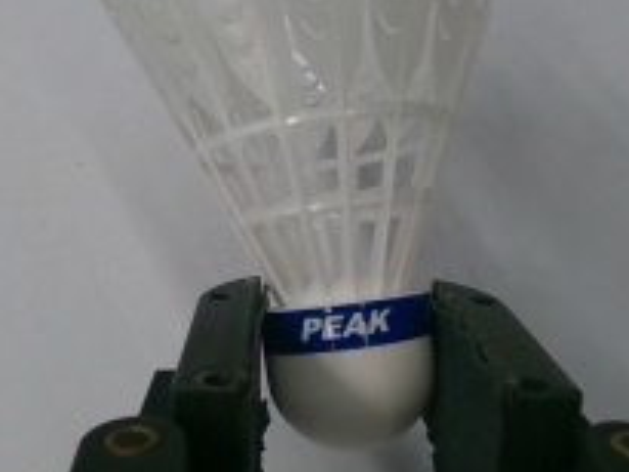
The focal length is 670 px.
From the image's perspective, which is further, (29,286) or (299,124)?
(29,286)

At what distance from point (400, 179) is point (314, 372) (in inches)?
1.12

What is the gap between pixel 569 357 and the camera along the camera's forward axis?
0.136m

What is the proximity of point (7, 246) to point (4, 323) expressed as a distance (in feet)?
0.064

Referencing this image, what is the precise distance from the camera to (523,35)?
164 millimetres

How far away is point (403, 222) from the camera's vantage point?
0.299 feet

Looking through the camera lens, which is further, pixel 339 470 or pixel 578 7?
pixel 578 7

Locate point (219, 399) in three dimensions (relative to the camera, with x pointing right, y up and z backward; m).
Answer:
(-0.010, -0.018, -0.072)

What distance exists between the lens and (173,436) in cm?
6.9

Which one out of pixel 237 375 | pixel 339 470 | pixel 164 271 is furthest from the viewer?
pixel 164 271

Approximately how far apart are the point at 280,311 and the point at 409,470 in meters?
0.058

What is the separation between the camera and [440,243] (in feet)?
0.483

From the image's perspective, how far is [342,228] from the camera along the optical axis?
8.8cm

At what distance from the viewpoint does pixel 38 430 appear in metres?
0.138

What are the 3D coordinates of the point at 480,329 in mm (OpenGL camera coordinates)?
(21, -12, -86)

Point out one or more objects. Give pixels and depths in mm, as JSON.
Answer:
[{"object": "plastic shuttlecock", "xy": [320, 114], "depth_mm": 84}]

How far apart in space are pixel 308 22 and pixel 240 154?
0.018 m

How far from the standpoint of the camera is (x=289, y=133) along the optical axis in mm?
84
